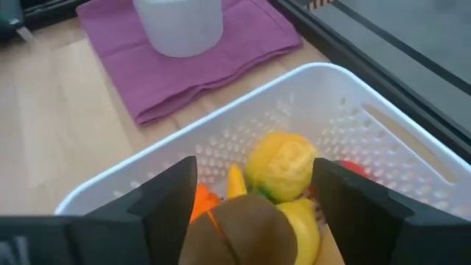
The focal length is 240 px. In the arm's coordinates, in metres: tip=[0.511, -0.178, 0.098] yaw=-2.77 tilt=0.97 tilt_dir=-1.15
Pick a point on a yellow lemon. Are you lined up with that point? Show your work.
Yellow lemon: pixel (281, 163)
Where the gripper would land if it went straight down: (257, 193)
Error right in the image ≈ 0.018 m
Error up in the image ≈ 0.030 m
Image right, in the arm's axes = (cos(yaw), sin(yaw)) = (cos(-2.77), sin(-2.77)) = (-0.932, -0.363)
Image up, in the arm's axes = (-sin(yaw), cos(yaw)) = (0.363, -0.932)
Move = error right × image right + error up × image up = 0.018 × (-0.932, -0.363) + 0.030 × (0.363, -0.932) = (-0.006, -0.034) m
Target = tip + move = (0.511, -0.178) + (-0.006, -0.034) = (0.505, -0.212) m
Length of the move = √((-0.006)² + (-0.034)²) = 0.035 m
Lined up (within 0.02 m)? 0.035 ≥ 0.02, so no
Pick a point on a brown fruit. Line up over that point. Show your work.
Brown fruit: pixel (235, 228)
Where the gripper would land if it went straight down: (257, 193)
Error right in the image ≈ -0.011 m
Error up in the image ≈ -0.020 m
Image right, in the arm's axes = (cos(yaw), sin(yaw)) = (cos(-2.77), sin(-2.77)) = (-0.932, -0.363)
Image up, in the arm's axes = (-sin(yaw), cos(yaw)) = (0.363, -0.932)
Move = error right × image right + error up × image up = -0.011 × (-0.932, -0.363) + (-0.020) × (0.363, -0.932) = (0.003, 0.023) m
Target = tip + move = (0.511, -0.178) + (0.003, 0.023) = (0.514, -0.155) m
Length of the move = √(0.003² + 0.023²) = 0.023 m
Lined up before the move (within 0.02 m)? 0.023 ≥ 0.02, so no
